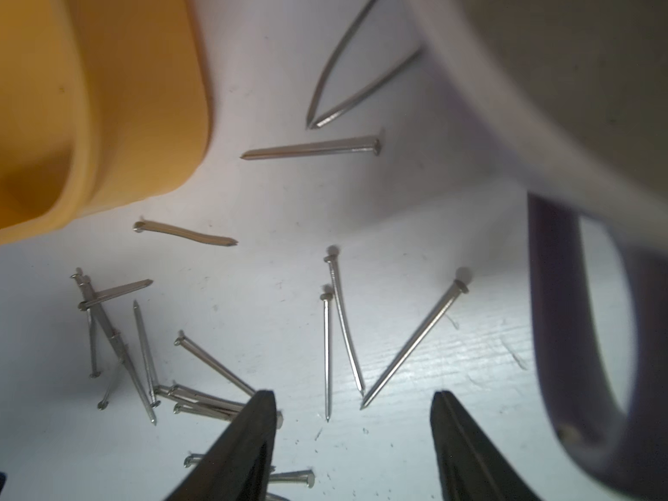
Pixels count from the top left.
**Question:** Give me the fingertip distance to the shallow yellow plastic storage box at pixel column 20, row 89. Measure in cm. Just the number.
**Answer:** 29.0

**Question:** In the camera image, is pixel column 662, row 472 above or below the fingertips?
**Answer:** below

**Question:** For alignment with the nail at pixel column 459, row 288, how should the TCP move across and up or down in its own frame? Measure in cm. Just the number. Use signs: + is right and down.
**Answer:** (4.8, -1.0)

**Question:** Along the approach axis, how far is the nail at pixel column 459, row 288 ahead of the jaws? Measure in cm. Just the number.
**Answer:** 4.7

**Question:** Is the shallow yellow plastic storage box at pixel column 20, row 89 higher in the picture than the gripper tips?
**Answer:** yes

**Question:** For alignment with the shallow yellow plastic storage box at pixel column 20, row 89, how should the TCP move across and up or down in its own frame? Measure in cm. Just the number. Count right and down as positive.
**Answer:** (-22.9, -8.5)

